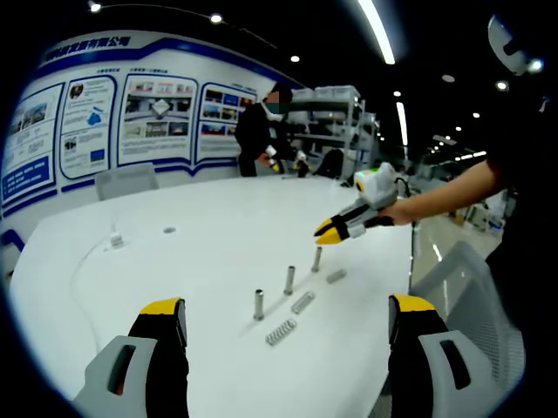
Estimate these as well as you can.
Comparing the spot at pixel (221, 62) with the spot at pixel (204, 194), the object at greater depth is the spot at pixel (221, 62).
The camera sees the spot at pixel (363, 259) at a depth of 444mm.
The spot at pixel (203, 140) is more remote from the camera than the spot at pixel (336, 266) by 1658mm.
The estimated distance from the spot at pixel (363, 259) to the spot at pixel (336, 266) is 91mm.
